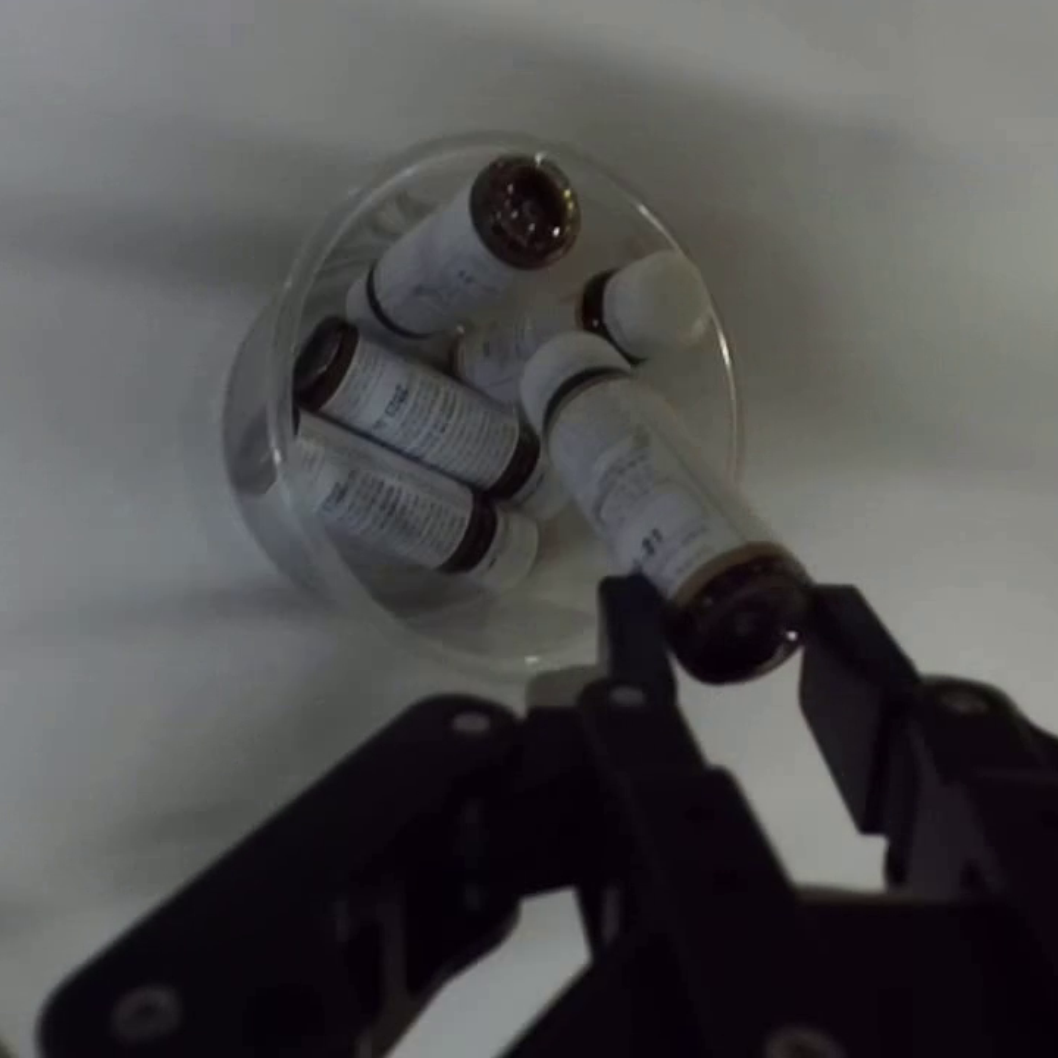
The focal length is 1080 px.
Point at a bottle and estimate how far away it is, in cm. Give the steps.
Location: (676, 526)
Edges: (604, 542), (712, 470)
Size in the image = √((712 - 604)² + (542 - 470)²) = 130 px
True size ≈ 2.2 cm
Depth = focal length · true size / size in the image = 1080 · 2.2 / 130 = 18.3 cm
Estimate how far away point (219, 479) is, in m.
0.27
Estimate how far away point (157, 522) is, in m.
0.26
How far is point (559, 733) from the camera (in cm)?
12.8
